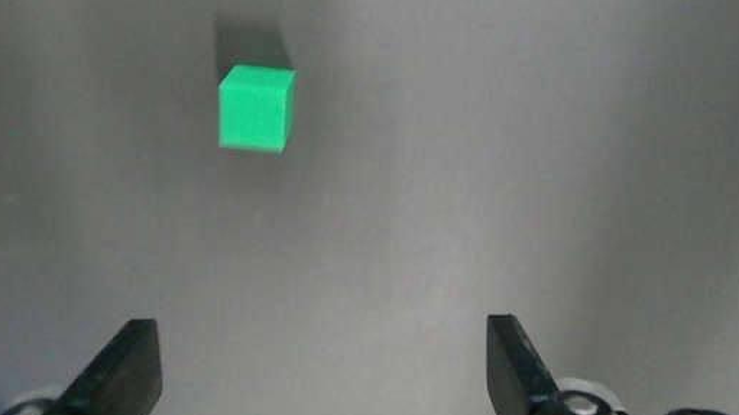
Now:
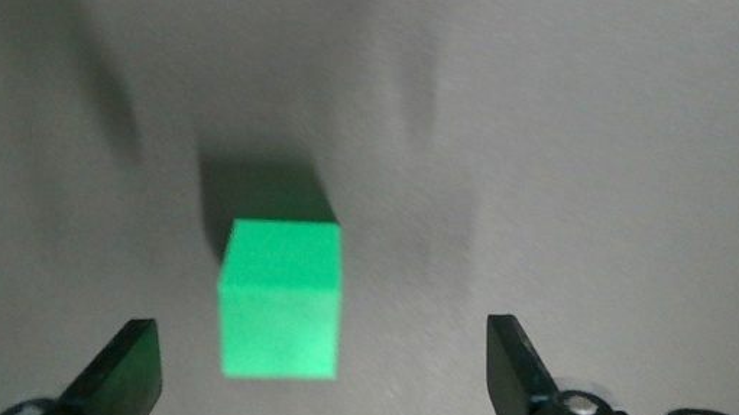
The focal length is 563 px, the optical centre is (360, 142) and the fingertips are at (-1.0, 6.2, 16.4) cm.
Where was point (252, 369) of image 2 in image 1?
[236, 141]
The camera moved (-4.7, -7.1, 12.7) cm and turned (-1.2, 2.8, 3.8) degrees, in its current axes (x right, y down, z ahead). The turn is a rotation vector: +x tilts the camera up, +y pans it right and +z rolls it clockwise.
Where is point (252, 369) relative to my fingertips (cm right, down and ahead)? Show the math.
In image 1: (236, 141)
Lens distortion: small
With the camera's turn undone = (236, 141) rotated by (1.2, -2.8, -3.8) degrees = (207, 138)
Parallax in y = 138 − 369 = -231 px
Pixels from centre = 138 − 142 = -4 px
Depth = (focal length × move down − pixels from centre × move ahead) / parallax = (563 × (-7.1) − (-4) × 12.7) / (-231) = (-3997.3 − (-50.8)) / (-231) = -3946.5 / (-231) = 17.1 cm
Right of the camera = (x − centre x) × depth / focal length = (252 − 360) × 17.1 / 563 = -3.3 cm
Down from the camera = (y − centre y) × depth / focal length = (369 − 142) × 17.1 / 563 = 6.9 cm
Offset = (right, down, depth) − fingertips = (-3.3, 6.9, 17.1) − (-1.0, 6.2, 16.4) = (-2.3, 0.7, 0.7) cm
Between the fingers? maybe
